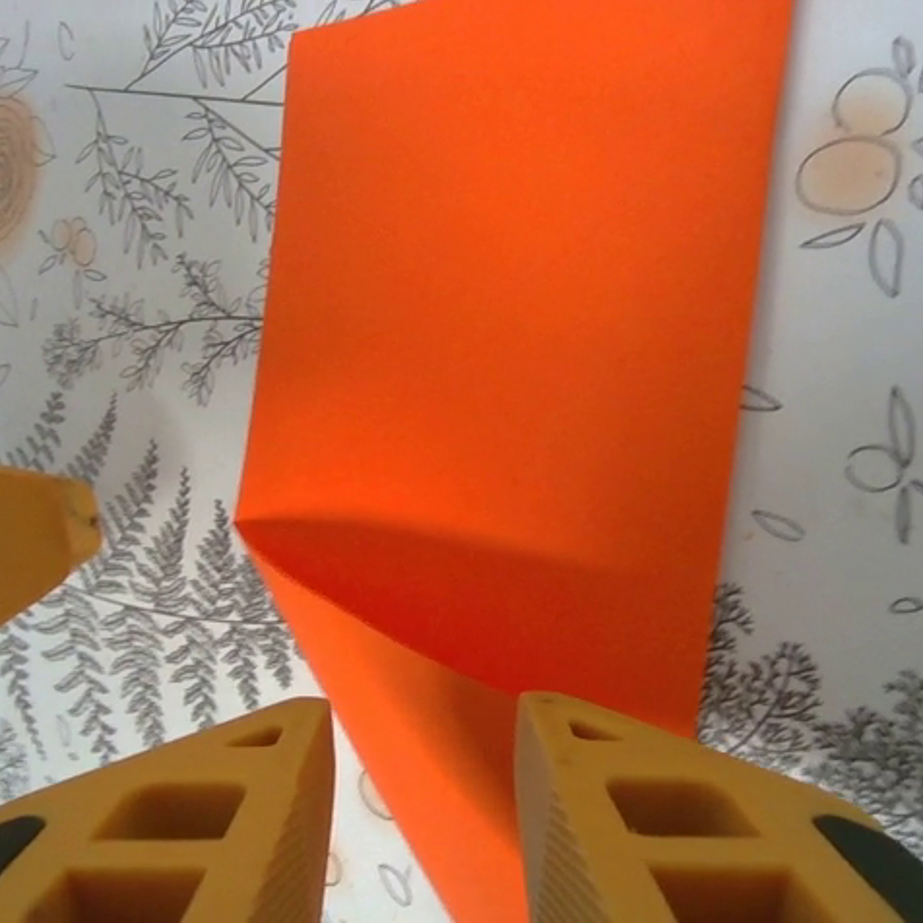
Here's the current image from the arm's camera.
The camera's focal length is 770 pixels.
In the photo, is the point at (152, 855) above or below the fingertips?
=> below
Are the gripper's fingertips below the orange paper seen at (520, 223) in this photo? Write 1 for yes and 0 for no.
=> 1
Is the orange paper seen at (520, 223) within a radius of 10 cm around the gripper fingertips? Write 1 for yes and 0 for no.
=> 1
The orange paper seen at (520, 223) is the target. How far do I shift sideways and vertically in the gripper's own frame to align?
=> right: 1.7 cm, up: 5.0 cm
